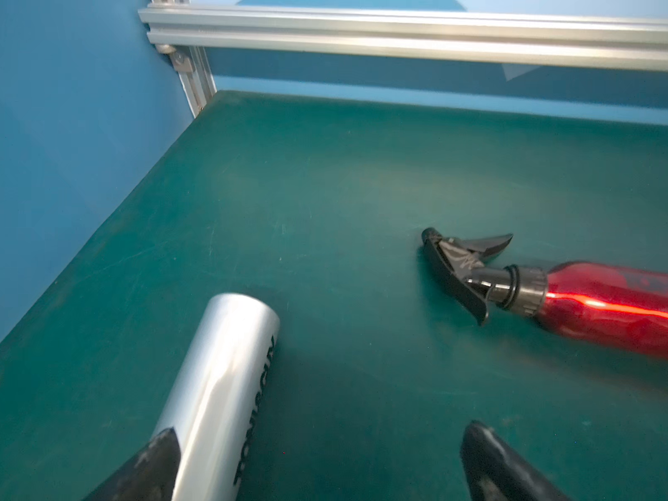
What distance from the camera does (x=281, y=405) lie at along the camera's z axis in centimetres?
16.3

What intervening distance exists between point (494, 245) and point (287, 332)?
171mm

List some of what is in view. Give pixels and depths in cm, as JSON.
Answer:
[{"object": "red spray bottle", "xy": [618, 312], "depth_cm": 16.3}, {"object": "silver cylinder", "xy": [219, 390], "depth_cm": 12.9}]

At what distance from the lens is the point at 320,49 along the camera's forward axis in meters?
0.320

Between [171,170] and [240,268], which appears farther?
[171,170]

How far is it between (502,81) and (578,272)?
263mm

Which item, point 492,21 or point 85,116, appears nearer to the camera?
point 85,116

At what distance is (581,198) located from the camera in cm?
27.9

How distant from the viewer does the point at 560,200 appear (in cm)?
27.7

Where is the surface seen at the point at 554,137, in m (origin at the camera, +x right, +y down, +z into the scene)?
(0.242, -0.114, 0.337)

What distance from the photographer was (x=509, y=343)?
0.626ft

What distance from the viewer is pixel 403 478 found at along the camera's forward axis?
14.3 centimetres

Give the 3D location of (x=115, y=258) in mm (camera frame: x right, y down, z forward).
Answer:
(-185, 7, 228)

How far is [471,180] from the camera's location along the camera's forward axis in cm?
29.1

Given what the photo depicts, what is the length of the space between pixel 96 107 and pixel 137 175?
0.068m

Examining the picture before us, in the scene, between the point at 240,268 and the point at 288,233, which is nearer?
the point at 240,268

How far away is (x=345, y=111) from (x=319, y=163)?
105 mm

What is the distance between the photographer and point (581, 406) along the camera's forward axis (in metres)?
0.168
